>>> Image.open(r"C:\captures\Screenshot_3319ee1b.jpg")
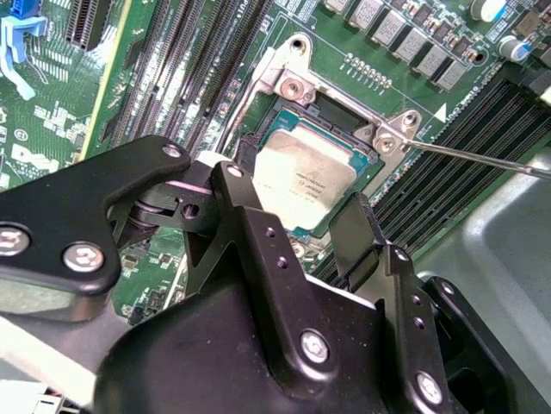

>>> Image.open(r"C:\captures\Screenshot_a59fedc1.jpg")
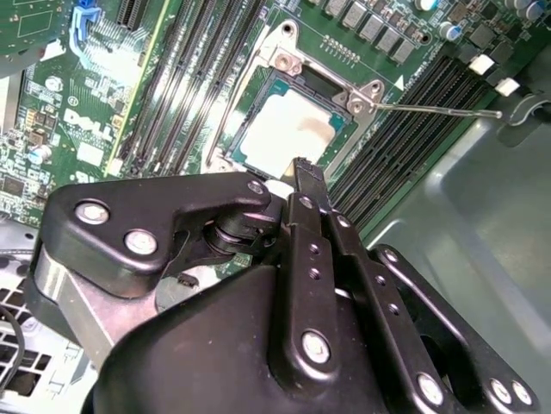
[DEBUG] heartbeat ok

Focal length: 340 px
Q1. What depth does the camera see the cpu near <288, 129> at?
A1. The cpu near <288, 129> sits about 18.5 centimeters away.

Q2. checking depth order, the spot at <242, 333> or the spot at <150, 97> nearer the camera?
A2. Pretty sure it's the spot at <242, 333>.

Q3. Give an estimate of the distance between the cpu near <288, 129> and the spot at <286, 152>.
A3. Somewhere around 1.4 centimeters.

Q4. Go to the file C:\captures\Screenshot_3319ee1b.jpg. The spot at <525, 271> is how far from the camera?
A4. Looks like 14.3 centimeters.

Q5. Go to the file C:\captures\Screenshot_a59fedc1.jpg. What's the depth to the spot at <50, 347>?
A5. Somewhere near 23.6 centimeters.

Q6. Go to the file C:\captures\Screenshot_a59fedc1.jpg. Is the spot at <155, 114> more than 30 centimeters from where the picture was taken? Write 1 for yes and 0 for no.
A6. 0

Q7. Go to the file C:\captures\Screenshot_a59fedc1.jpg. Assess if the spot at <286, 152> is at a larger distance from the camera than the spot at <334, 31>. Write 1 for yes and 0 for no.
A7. 1

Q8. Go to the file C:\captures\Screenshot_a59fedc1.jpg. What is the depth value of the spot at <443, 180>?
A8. It's about 20.6 centimeters away.

